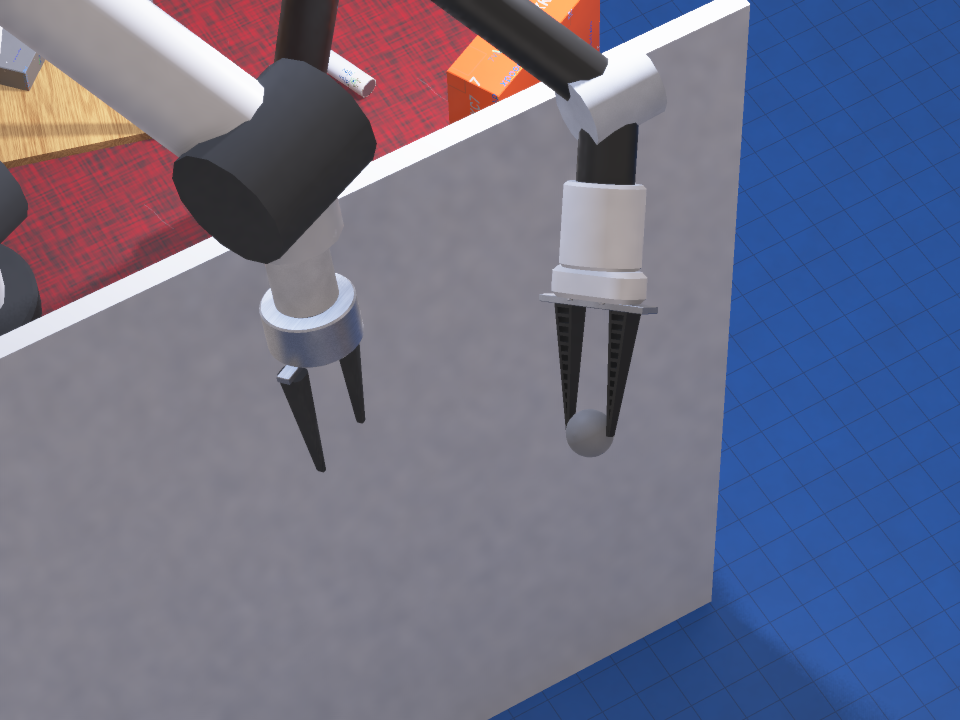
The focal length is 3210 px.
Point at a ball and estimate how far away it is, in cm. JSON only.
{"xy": [588, 433], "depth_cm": 261.5}
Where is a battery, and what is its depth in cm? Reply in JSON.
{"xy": [350, 75], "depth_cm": 313.5}
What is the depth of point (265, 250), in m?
2.481
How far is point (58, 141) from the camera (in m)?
3.109
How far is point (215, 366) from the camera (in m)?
2.789
